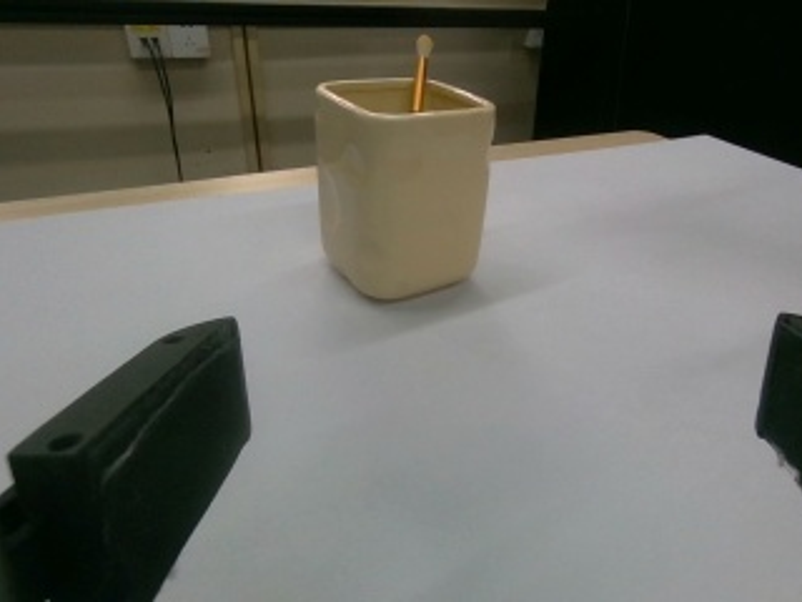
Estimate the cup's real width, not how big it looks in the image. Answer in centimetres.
~9.6 cm
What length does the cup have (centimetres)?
~13.6 cm
